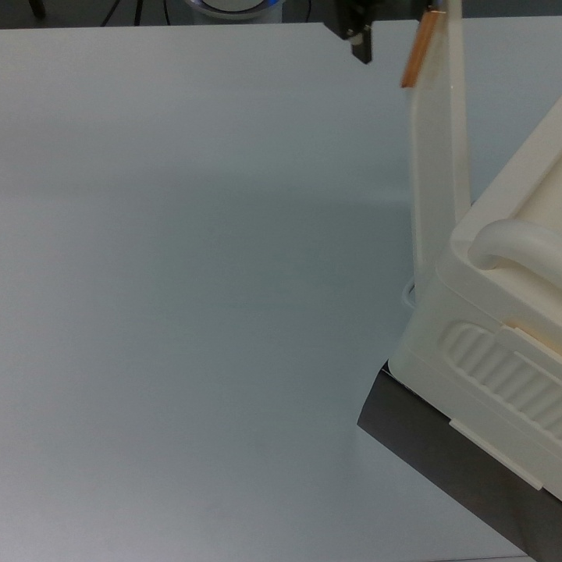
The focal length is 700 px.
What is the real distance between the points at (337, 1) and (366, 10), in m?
0.04
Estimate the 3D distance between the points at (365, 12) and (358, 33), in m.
0.02
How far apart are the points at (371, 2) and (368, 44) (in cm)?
4.2
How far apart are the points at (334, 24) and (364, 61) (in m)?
0.06
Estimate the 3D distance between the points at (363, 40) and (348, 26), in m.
0.04
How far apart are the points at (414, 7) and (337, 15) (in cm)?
11.6
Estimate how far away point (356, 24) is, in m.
0.58
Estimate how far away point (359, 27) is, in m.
0.58
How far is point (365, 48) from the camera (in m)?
0.61
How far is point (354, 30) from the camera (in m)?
0.58
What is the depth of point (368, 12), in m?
0.57
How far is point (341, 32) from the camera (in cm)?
57.3
